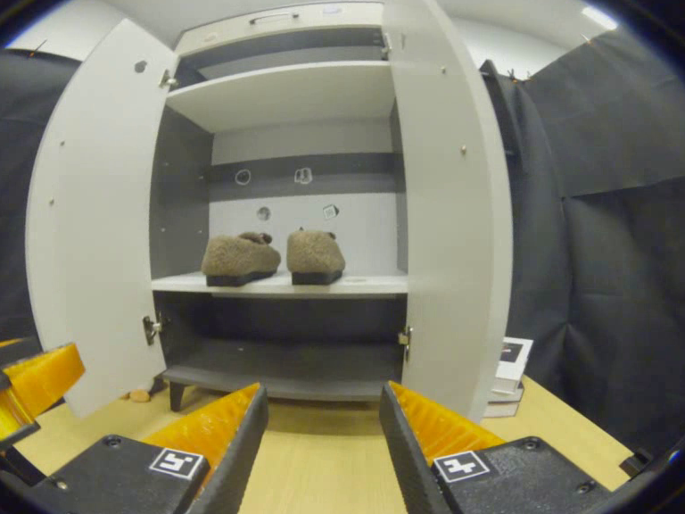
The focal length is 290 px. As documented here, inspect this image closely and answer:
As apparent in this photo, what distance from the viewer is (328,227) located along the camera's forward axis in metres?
0.681

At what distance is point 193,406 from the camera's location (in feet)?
1.570

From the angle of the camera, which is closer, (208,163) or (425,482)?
(425,482)

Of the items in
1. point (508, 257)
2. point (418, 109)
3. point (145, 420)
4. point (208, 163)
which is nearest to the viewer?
point (508, 257)

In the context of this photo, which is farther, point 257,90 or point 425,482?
point 257,90

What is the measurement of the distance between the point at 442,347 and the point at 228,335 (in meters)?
0.585

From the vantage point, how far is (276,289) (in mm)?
410

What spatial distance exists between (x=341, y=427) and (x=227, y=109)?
2.666ft

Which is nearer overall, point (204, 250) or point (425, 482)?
point (425, 482)

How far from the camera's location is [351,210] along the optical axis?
0.674 meters

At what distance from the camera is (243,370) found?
18.33 inches

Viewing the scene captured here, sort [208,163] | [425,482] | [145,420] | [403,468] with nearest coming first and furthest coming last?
1. [425,482]
2. [403,468]
3. [145,420]
4. [208,163]

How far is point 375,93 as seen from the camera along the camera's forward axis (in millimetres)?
515

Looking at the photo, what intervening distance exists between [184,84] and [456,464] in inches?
31.19

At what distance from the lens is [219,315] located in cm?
69.2

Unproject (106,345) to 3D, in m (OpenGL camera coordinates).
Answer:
(-0.357, -0.147, -0.301)

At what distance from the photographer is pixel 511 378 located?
0.450 meters

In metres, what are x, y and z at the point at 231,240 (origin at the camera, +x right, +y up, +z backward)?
(-0.160, 0.029, -0.391)

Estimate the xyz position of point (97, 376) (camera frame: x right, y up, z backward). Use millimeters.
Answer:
(-360, -193, -265)

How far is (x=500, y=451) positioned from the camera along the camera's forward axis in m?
0.063

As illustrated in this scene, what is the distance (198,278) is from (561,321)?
4.081ft

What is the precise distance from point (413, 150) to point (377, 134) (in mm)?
360

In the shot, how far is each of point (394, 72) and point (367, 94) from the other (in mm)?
137
